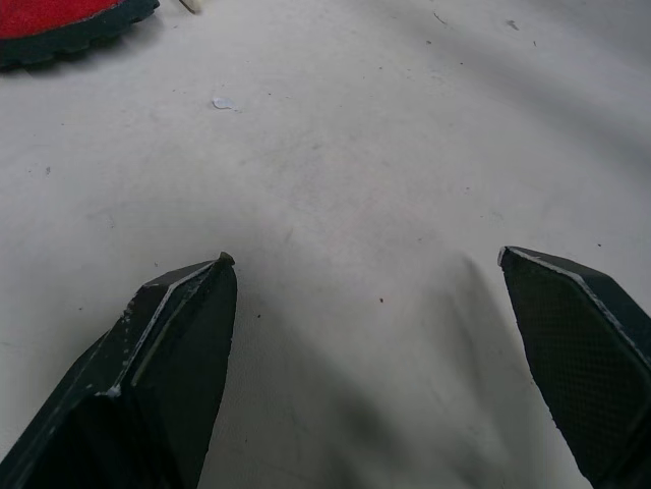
What is the depth value of pixel (131, 160)?
(1) 0.061 m (2) 0.118 m (3) 0.227 m (4) 0.439 m
-> 2
Pixel (473, 17) closer than 0.3 m to the lens?
(1) Yes (2) No
-> 1
How much distance lies between pixel (419, 203) and pixel (131, 160), point to point?
(1) 0.088 m (2) 0.192 m (3) 0.423 m (4) 0.040 m
-> 1
